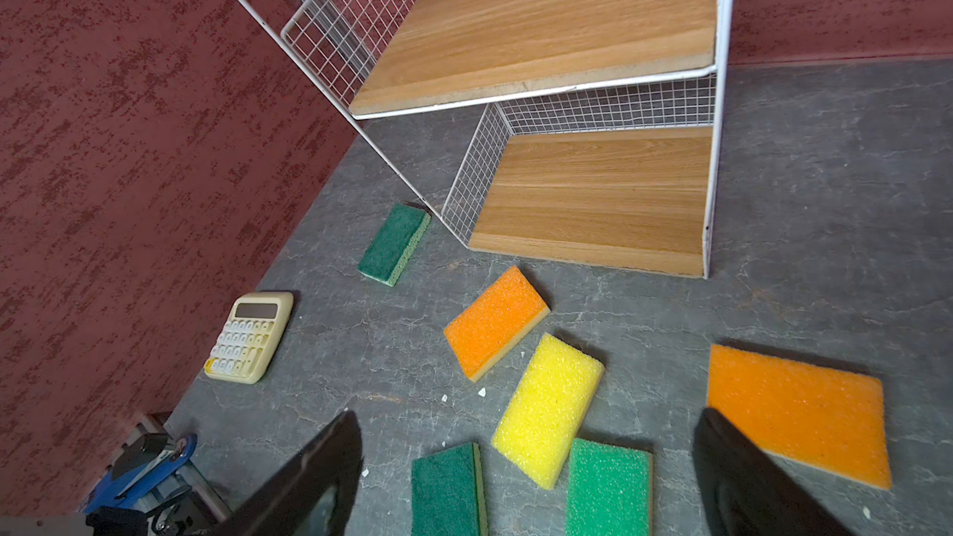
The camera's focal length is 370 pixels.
**The orange sponge at (808, 412) stays put; if you carried the dark green rectangular foam sponge at (382, 263) there, would you move it right or left across the image?
A) right
B) left**
A

**Relative position in the image: is the orange sponge at (808, 412) right or left of the yellow sponge at (547, 407)?
A) left
B) right**
B

**is a 9 centimeters opening between the fingers wide enough for the yellow sponge at (547, 407)?
A) Yes
B) No**
A

**Toward the dark green rectangular foam sponge at (382, 263), does the yellow sponge at (547, 407) need to move up or down in the image?
A) up
B) down**
A

**Should the dark green rectangular foam sponge at (382, 263) go down or up in the frame in order to reach the orange sponge at (808, 412)?
A) down
B) up**
A

**Looking at the orange sponge at (808, 412), would the dark green rectangular foam sponge at (382, 263) have to come closer to the camera or go farther from it to end up there?
A) closer
B) farther**
A

